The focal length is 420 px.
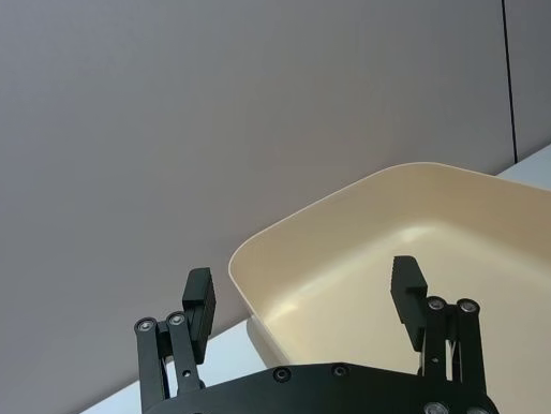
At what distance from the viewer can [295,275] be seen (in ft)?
1.382

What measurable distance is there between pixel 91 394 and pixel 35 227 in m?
0.161

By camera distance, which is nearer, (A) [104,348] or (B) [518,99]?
(A) [104,348]

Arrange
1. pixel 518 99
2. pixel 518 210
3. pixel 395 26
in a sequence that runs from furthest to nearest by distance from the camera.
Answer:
pixel 518 99, pixel 395 26, pixel 518 210

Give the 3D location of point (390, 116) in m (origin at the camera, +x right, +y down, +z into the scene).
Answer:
(0.121, -0.095, 0.438)

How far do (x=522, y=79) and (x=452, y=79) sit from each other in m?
0.120

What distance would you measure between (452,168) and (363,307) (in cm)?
15.8

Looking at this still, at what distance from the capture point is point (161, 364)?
5.93 inches

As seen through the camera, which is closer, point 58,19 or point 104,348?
point 58,19

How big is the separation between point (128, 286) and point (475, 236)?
0.327 m

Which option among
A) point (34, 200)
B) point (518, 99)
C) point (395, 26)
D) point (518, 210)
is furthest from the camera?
point (518, 99)

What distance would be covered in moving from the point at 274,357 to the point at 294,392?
257mm

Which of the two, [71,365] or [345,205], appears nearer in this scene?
[71,365]

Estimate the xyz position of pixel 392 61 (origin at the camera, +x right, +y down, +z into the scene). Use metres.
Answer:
(0.119, -0.147, 0.419)

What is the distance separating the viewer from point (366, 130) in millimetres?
431

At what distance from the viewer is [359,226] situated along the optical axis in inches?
17.48

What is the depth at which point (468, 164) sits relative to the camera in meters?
0.512

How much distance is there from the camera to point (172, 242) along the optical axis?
37.2 cm

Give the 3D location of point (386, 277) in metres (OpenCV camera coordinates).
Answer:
(0.107, 0.068, 0.410)

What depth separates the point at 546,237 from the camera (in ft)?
1.129

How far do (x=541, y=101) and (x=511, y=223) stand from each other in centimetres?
27.0

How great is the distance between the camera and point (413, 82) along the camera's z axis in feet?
1.439

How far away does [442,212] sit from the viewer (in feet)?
1.433
